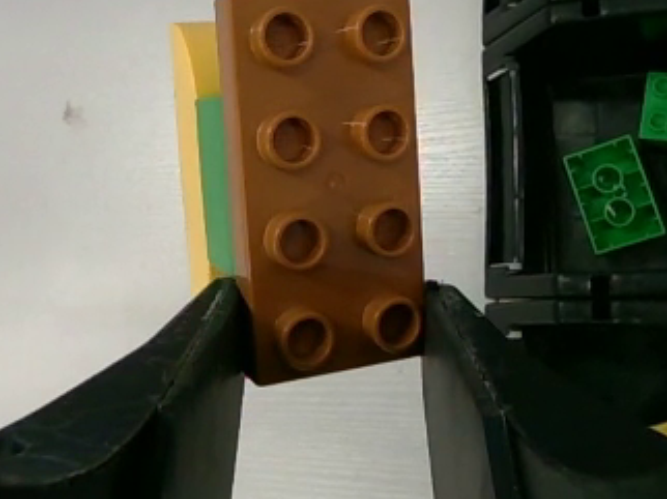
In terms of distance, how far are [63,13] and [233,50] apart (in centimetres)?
46.0

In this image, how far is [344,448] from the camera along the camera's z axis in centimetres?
42.5

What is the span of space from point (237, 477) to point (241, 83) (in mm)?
357

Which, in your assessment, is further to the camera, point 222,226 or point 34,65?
point 34,65

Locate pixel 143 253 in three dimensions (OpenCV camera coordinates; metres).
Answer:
(-0.113, 0.002, 0.487)

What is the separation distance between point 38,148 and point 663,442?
20.07 inches

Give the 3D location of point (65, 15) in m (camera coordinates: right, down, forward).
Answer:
(-0.179, -0.156, 0.532)

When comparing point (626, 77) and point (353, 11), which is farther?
point (626, 77)

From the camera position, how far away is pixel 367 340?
0.136 meters

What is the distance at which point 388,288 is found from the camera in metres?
0.135

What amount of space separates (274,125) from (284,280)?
0.082ft

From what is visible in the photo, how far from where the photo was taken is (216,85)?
0.494 ft

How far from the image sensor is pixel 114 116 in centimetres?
50.6

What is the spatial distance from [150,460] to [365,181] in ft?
0.214

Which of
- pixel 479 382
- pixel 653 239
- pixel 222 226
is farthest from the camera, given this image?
pixel 653 239

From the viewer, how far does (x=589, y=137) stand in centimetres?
38.7

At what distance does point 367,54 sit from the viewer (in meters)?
0.126

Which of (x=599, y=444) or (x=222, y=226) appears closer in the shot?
(x=599, y=444)

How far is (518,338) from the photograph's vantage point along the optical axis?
1.155 ft

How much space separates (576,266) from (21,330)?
0.341 metres

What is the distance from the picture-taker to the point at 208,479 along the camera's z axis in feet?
0.358

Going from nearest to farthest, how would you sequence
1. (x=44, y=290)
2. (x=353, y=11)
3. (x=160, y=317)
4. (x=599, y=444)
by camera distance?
(x=599, y=444)
(x=353, y=11)
(x=160, y=317)
(x=44, y=290)

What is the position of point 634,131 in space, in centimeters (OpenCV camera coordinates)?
(14.1, -5.5, 37.8)
